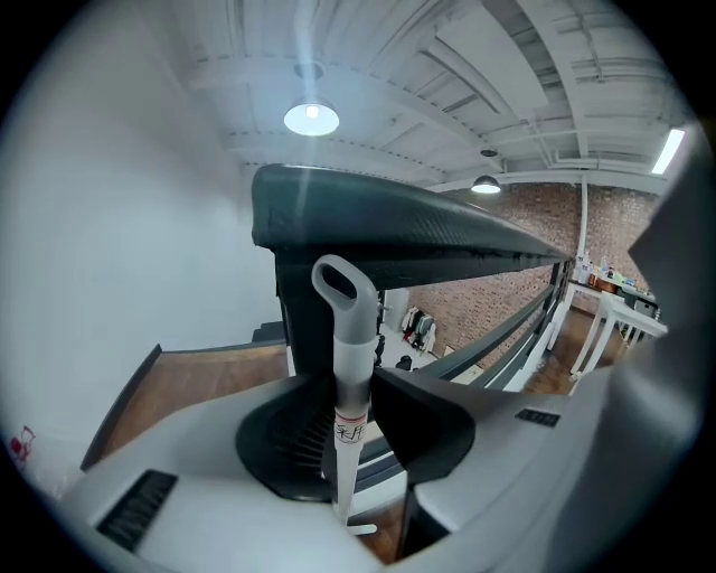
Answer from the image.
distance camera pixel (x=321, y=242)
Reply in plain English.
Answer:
In camera coordinates, pixel (x=321, y=242) has a depth of 0.3 feet.
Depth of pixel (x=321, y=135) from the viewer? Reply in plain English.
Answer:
The distance between the lens and pixel (x=321, y=135) is 10.0 feet.
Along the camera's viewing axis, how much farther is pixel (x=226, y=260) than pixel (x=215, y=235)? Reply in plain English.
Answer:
The extra depth of pixel (x=226, y=260) over pixel (x=215, y=235) is 2.0 feet.
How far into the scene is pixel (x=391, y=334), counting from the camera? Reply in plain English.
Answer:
From where the picture was taken, pixel (x=391, y=334) is about 24.7 feet away.
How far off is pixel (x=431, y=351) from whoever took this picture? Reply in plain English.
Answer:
Relative to the camera, pixel (x=431, y=351) sits at a depth of 20.0 feet.
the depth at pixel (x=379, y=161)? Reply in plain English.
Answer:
From the lens, pixel (x=379, y=161) is about 12.9 feet away.
